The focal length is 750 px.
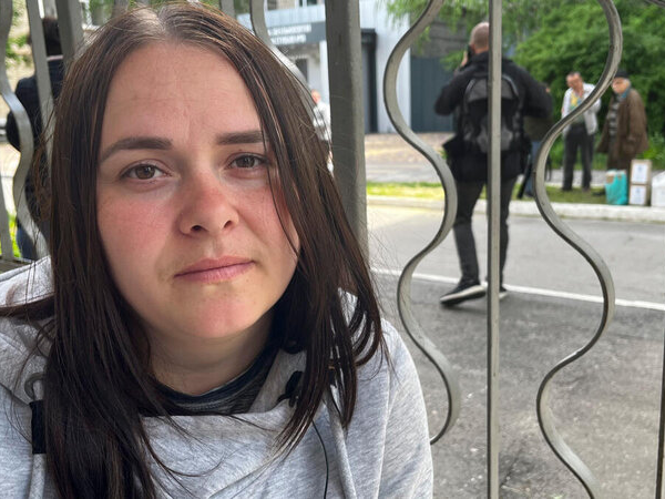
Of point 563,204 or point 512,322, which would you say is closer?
point 512,322

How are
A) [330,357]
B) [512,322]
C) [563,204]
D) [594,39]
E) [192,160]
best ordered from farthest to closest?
[594,39]
[563,204]
[512,322]
[330,357]
[192,160]

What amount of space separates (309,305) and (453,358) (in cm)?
337

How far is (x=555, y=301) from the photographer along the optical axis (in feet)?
18.7

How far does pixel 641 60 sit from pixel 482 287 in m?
11.2

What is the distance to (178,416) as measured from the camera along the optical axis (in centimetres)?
113

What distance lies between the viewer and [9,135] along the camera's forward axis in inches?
131

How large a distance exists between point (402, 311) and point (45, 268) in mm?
671

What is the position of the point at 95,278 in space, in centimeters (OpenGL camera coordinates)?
(-35, -4, -109)

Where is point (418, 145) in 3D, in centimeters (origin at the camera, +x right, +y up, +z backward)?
(16, 19, -139)

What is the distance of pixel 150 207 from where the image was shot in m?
1.02

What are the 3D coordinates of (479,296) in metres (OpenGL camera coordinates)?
(1.13, -0.36, -5.70)

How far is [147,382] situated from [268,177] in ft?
1.18

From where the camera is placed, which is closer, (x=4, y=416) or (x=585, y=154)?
(x=4, y=416)

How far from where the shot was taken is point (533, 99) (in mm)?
5150

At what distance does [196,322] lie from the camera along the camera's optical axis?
104 cm

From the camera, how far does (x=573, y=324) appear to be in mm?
5126

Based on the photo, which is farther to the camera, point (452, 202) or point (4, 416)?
point (452, 202)

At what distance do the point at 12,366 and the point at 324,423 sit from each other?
1.58 ft

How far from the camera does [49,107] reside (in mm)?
1821

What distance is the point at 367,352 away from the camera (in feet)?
4.14

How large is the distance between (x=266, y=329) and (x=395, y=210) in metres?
9.73

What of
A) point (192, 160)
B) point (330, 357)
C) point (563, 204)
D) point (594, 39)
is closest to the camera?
point (192, 160)
